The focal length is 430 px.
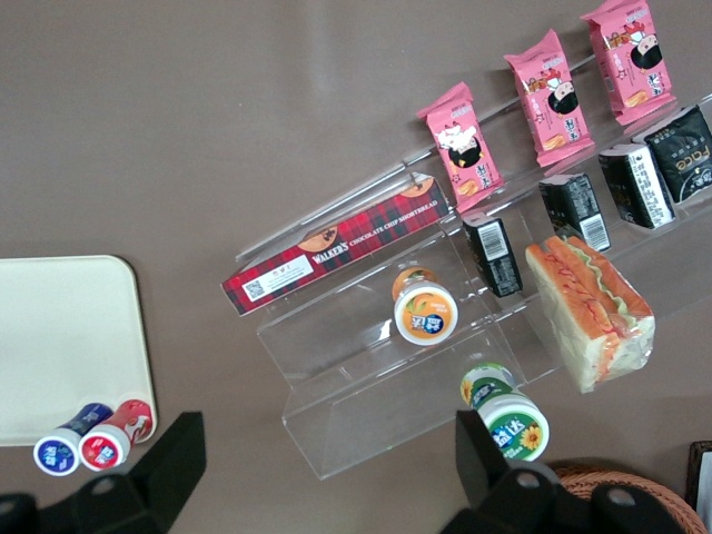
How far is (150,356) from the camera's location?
0.578 metres

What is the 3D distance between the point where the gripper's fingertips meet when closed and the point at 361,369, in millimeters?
336

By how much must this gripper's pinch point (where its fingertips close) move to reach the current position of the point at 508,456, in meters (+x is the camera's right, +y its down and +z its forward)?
(0.126, 0.095, 0.178)

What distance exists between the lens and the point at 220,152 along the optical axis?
20.45 inches

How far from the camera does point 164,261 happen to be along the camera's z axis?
550 millimetres

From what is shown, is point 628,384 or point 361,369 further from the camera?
point 628,384

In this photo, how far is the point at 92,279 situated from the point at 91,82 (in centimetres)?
24.4

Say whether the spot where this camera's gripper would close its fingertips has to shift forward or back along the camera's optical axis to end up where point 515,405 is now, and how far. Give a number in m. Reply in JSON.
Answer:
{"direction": "forward", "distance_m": 0.174}

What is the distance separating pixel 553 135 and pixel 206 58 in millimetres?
399

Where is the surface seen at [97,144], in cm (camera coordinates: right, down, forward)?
(-32.4, -15.2, 52.2)

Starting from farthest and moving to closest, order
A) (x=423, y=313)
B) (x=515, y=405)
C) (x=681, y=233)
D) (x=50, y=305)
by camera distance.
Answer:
(x=50, y=305) → (x=681, y=233) → (x=423, y=313) → (x=515, y=405)

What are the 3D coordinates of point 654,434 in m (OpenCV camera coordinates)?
(0.401, 0.228, 0.579)

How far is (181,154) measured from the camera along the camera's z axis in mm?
521

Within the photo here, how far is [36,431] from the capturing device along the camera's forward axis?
0.605 m

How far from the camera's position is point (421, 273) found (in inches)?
16.96

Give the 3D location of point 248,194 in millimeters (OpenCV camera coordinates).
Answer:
(-138, -91, 529)

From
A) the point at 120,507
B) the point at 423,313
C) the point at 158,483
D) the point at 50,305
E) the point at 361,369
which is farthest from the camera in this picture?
the point at 50,305

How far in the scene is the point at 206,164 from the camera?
0.523 m

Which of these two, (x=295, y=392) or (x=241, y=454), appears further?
(x=241, y=454)

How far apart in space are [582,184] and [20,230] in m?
0.657

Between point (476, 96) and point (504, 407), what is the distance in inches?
13.84

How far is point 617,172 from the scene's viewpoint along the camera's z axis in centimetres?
39.0

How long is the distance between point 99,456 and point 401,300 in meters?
0.429

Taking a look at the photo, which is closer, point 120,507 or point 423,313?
point 120,507

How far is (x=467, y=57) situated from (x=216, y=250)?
0.381 meters

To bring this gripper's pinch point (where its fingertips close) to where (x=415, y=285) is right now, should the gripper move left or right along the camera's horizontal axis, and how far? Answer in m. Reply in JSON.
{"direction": "right", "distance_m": 0.058}

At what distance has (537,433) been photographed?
330 millimetres
